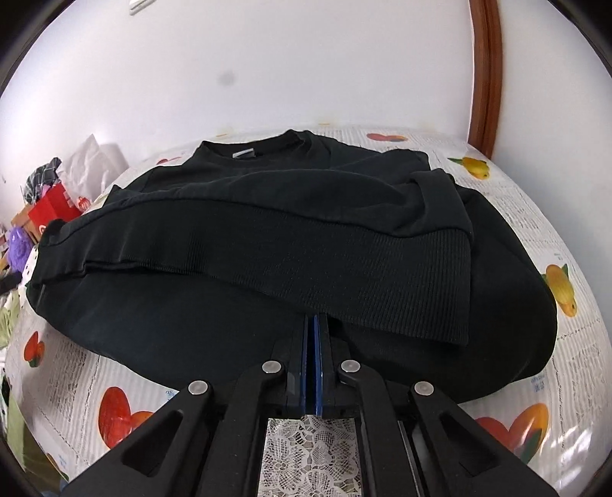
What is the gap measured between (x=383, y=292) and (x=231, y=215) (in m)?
0.11

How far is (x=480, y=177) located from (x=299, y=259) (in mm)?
316

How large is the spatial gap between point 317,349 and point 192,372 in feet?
0.28

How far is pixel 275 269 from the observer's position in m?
0.14

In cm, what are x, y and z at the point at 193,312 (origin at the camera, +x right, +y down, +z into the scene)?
(-7.9, 3.5, 14.3)

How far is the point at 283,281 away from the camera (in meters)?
0.14

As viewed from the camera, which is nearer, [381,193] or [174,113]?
[381,193]

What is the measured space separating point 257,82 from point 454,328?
0.56 metres

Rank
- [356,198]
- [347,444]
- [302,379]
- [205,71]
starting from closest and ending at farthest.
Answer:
1. [302,379]
2. [347,444]
3. [356,198]
4. [205,71]

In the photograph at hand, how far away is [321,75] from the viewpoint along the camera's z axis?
15.20 inches

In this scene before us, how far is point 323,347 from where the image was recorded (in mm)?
90

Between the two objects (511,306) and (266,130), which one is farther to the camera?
(266,130)

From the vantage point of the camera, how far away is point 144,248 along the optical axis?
6.27 inches

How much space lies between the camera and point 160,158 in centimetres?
46.8

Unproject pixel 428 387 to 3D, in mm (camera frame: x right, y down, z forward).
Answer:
(39, 42, 63)

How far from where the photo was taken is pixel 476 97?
0.34 meters

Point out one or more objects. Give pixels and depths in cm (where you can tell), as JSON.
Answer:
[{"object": "fruit-print cloth", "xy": [543, 245]}, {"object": "black sweatshirt", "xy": [291, 237], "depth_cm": 14.5}]

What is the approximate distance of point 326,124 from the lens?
45.9 cm
